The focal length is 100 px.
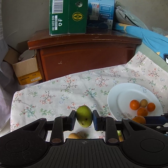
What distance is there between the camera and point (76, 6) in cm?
22.0

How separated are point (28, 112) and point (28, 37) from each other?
1.857 ft

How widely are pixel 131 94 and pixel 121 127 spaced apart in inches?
10.33

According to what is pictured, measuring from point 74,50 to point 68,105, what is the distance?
0.610 feet

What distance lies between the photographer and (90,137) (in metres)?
0.20

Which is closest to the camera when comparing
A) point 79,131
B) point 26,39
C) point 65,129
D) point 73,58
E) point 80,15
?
point 65,129

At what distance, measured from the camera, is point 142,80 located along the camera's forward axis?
14.98 inches

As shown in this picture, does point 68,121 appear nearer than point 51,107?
Yes

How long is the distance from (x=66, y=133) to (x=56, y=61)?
0.767 ft

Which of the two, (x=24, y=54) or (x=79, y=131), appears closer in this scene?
(x=79, y=131)

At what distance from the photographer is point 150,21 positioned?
0.75 meters

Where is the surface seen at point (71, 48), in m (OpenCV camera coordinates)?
(-0.042, -0.122, 0.312)

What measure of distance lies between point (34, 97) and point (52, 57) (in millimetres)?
146

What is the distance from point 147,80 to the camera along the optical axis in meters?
0.39

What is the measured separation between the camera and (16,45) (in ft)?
1.74

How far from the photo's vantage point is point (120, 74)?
42.0 centimetres

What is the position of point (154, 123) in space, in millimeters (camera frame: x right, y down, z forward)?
(142, 78, 144)

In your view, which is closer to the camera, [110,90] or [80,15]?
[80,15]

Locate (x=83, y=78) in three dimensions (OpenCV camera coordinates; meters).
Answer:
(-0.001, -0.022, 0.369)

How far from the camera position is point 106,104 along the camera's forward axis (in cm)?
28.5

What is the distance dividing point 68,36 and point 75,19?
0.06 metres

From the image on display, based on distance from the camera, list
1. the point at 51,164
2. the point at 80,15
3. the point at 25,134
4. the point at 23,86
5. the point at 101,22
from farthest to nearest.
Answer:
the point at 101,22, the point at 23,86, the point at 80,15, the point at 25,134, the point at 51,164

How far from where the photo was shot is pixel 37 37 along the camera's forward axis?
0.28 m
